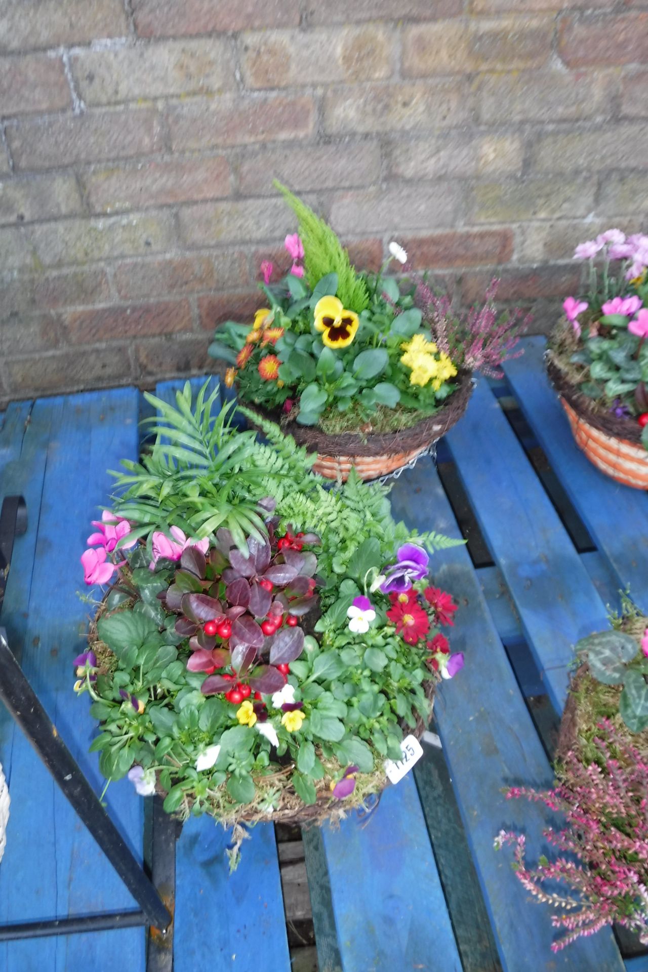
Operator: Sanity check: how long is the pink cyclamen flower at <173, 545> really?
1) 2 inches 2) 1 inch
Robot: 1
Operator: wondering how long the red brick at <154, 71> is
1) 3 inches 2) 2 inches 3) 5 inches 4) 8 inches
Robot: 4
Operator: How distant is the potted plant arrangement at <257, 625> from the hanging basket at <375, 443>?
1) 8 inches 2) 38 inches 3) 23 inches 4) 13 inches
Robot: 4
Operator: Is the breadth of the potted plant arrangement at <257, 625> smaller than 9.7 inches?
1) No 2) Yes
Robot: 1
